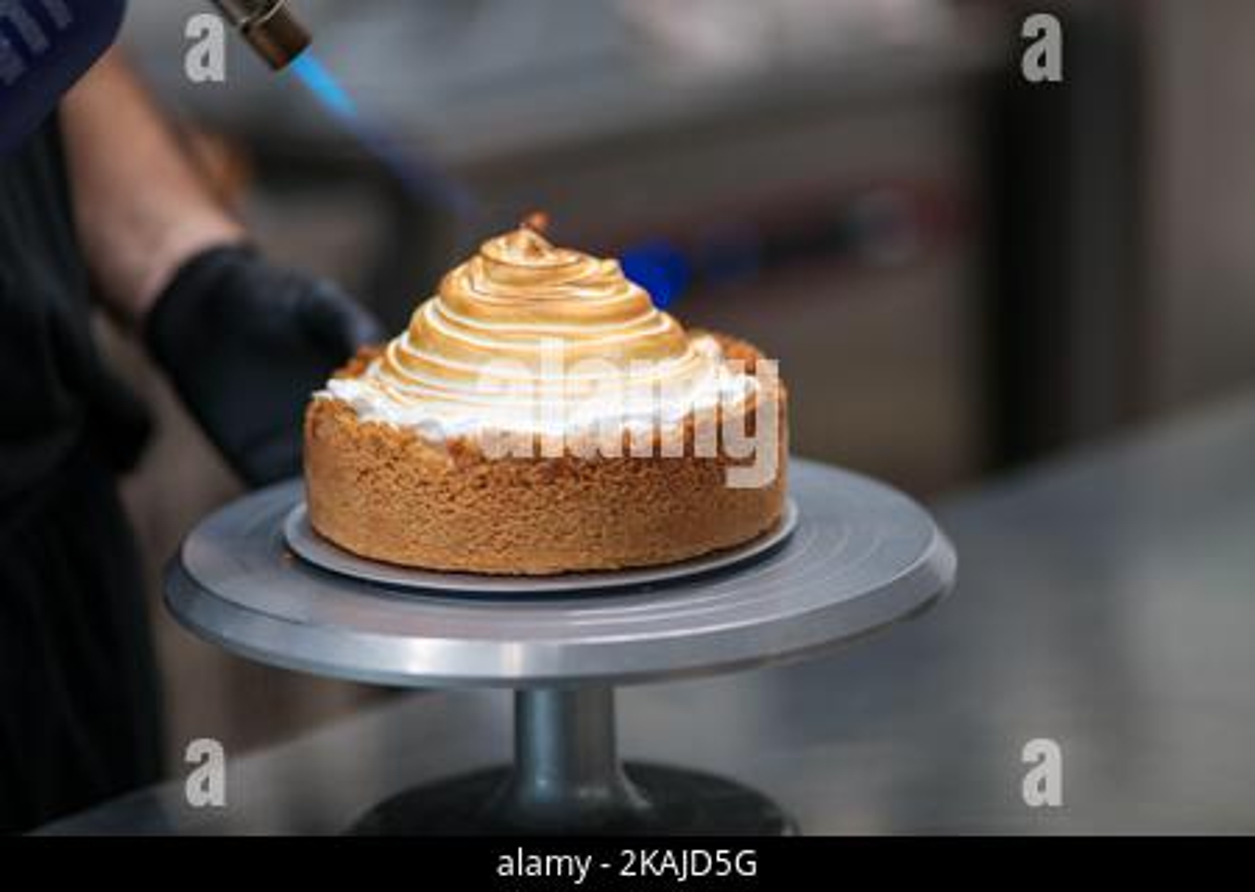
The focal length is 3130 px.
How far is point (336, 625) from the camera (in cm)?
112.8
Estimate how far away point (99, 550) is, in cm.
151.2
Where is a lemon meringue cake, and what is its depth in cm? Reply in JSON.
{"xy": [545, 427], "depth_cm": 118.5}
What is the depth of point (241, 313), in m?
1.503
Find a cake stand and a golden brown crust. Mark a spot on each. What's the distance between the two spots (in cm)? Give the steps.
Cake stand: pixel (570, 645), depth ≈ 110.4 cm
Golden brown crust: pixel (522, 500), depth ≈ 118.3 cm
Gap across the image ≈ 5.3 cm
Depth gap = 118.3 − 110.4 = 7.9 cm
Straight-line distance = √(gap across the image² + depth gap²) = √(5.3² + 7.9²) = 9.5 cm
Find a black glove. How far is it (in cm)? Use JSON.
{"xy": [252, 352], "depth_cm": 150.6}
